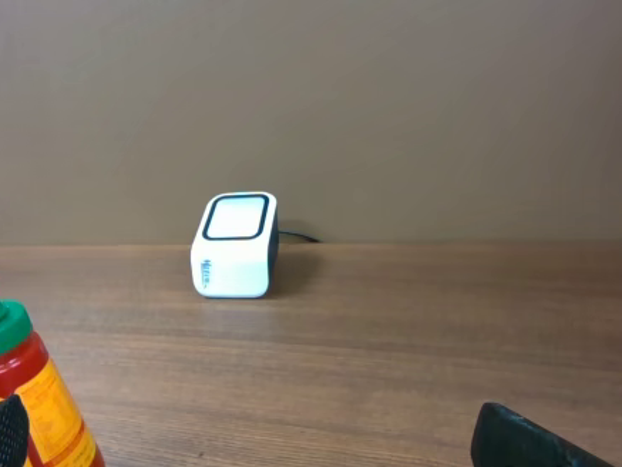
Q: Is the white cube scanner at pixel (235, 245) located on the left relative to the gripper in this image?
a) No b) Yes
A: b) Yes
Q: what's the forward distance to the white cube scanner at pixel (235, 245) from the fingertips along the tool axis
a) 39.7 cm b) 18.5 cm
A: a) 39.7 cm
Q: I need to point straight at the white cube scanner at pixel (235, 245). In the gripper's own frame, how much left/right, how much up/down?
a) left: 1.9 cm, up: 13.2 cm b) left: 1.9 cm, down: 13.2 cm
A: b) left: 1.9 cm, down: 13.2 cm
